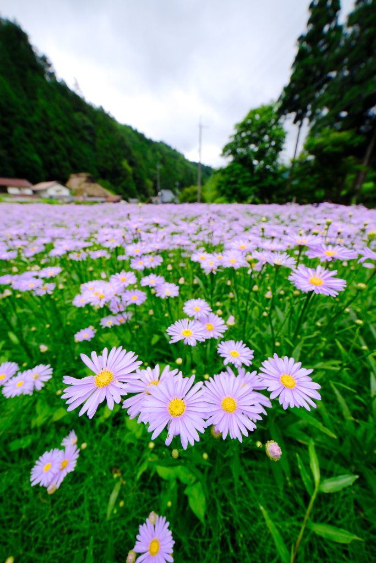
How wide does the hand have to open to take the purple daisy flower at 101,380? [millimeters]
The purple daisy flower at 101,380: about 45 millimeters.
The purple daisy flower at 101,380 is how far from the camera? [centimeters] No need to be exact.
13 centimeters or so.
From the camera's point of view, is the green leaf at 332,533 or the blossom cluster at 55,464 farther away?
The blossom cluster, I'd say.
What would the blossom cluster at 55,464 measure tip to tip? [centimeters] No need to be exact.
Around 5 centimeters long.
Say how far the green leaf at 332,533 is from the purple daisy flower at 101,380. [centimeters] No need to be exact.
Straight line: 16 centimeters.
